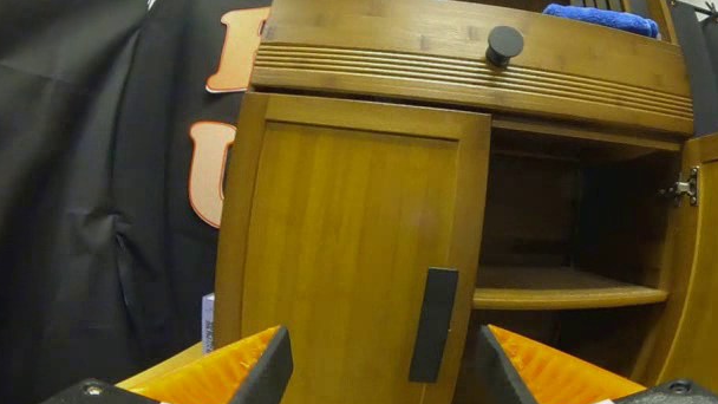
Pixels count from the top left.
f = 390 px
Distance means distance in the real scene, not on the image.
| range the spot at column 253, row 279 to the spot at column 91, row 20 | 105.6 centimetres. |
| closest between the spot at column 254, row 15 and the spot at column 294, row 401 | The spot at column 294, row 401. |
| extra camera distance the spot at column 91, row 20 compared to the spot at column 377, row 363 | 40.4 centimetres. |
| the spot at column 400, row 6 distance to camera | 40.4 centimetres. |
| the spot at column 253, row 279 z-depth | 42.8 centimetres. |
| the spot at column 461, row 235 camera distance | 38.9 centimetres. |
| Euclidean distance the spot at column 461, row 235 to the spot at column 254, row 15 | 111.7 centimetres. |
